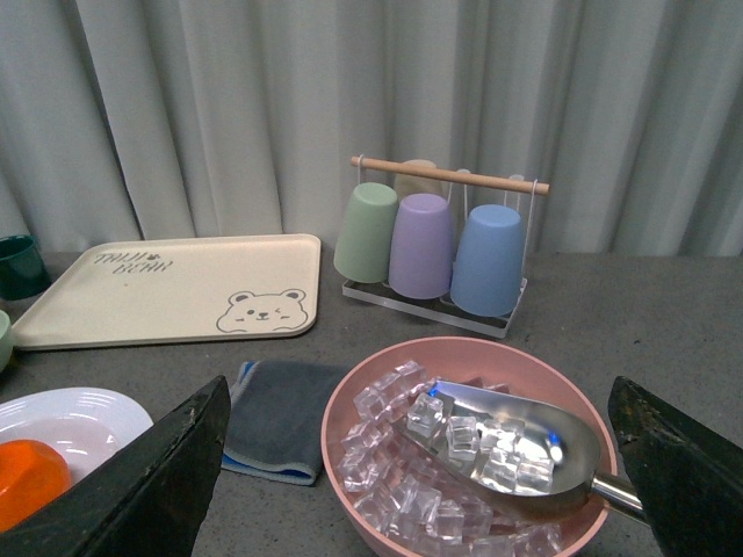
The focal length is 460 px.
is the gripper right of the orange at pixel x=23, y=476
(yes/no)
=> yes
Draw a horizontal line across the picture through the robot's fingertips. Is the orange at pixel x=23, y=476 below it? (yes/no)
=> Yes.
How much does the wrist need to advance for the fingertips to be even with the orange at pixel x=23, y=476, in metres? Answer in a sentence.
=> The fingertips would draw even with the orange at pixel x=23, y=476 after a forward move of 0.146 metres.
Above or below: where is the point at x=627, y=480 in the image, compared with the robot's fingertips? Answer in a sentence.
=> The point at x=627, y=480 appears below the robot's fingertips in the image.
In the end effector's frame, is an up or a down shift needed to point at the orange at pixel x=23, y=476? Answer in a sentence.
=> For pointing at the orange at pixel x=23, y=476, the required vertical shift in the tool frame is down.
